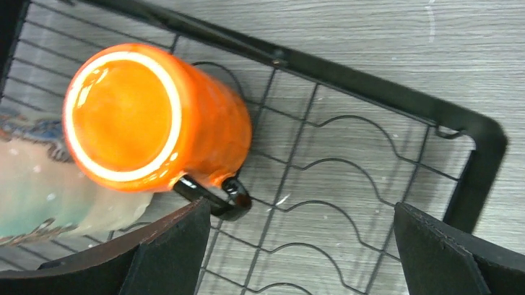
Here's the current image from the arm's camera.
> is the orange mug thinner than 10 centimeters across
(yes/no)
yes
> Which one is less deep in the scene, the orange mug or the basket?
orange mug
